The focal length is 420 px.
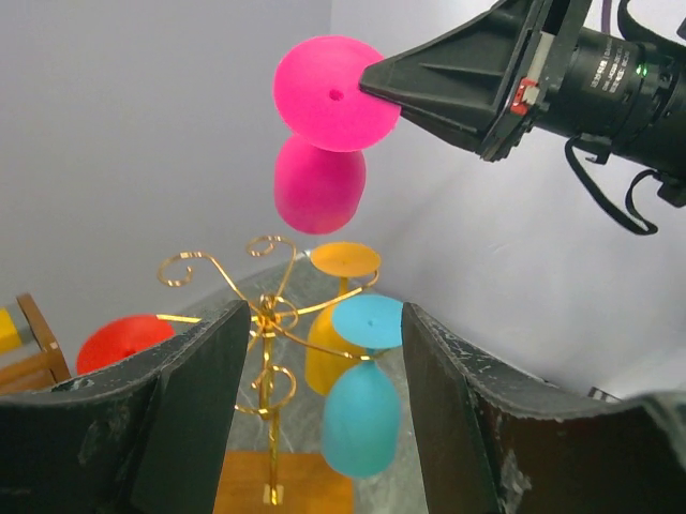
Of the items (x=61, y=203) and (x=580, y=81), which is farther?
(x=61, y=203)

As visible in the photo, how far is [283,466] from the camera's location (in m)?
0.58

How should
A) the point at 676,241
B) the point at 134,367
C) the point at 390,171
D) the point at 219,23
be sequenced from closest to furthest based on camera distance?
1. the point at 134,367
2. the point at 676,241
3. the point at 219,23
4. the point at 390,171

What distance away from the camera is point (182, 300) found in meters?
0.88

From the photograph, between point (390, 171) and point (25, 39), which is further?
point (390, 171)

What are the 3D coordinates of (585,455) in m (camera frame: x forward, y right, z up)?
(0.047, 0.028, -0.022)

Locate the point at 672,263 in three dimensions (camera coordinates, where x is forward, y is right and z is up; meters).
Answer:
(0.629, 0.502, -0.006)

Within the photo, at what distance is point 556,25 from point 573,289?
61.4 cm

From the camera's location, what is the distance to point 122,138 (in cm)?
64.9

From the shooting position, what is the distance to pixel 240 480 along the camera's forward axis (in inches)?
22.22

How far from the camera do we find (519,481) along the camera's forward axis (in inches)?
2.39

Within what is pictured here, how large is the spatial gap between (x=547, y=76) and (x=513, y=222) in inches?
23.38

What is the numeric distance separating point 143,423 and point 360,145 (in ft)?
0.62

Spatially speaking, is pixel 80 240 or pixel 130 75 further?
pixel 80 240

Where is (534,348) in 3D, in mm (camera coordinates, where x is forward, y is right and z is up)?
(828, 382, -176)

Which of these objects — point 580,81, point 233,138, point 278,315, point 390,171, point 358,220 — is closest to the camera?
point 580,81

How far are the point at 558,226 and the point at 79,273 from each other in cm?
81.1

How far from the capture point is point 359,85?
0.24 metres

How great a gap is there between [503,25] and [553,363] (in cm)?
74.5

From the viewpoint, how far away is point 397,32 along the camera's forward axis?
2.548 feet

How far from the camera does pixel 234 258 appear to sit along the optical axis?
3.095 ft

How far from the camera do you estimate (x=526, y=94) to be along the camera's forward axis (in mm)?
207

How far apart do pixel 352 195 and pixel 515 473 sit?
0.948ft
